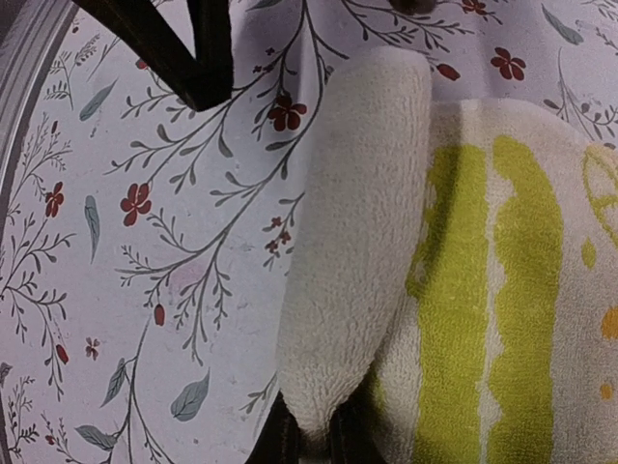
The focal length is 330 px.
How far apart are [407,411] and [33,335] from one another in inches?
7.26

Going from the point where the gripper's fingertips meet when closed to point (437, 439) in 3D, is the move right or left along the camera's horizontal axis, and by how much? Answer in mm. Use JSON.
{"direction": "right", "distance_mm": 36}

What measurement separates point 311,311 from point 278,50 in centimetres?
10.9

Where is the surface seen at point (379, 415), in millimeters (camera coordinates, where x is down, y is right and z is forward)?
(54, 20, 84)

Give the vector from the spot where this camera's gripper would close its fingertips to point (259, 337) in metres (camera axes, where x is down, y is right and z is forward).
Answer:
(-0.015, -0.019, 0.015)

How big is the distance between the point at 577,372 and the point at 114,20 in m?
0.175

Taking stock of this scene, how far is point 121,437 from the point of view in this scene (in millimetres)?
111

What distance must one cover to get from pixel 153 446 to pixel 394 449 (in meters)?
0.099

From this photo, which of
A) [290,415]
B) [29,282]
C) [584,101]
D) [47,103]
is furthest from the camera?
[47,103]

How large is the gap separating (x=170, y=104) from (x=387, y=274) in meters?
0.119

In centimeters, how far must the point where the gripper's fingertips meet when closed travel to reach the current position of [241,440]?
3.8

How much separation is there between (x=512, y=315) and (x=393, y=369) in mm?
38

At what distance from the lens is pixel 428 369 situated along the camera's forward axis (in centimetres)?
8.4

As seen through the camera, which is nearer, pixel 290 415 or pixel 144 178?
pixel 290 415

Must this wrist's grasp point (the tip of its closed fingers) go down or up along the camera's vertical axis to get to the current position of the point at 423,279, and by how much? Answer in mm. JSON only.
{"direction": "up", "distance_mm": 38}

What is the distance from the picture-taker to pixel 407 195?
8.0 centimetres

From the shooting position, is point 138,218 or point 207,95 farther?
point 138,218

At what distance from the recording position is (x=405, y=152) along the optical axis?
79 millimetres

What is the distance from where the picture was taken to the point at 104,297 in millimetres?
123

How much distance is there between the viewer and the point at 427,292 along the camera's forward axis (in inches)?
3.50

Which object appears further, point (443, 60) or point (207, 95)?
point (443, 60)

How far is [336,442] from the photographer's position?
6.4cm

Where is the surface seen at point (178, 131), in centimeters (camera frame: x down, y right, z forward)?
(-4.2, -5.6, 12.9)

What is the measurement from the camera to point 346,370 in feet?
0.248

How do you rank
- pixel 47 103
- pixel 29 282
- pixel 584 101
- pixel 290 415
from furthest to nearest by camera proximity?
1. pixel 47 103
2. pixel 29 282
3. pixel 584 101
4. pixel 290 415

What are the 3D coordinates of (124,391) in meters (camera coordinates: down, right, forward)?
(0.069, -0.080, 0.114)

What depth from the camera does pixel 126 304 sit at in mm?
120
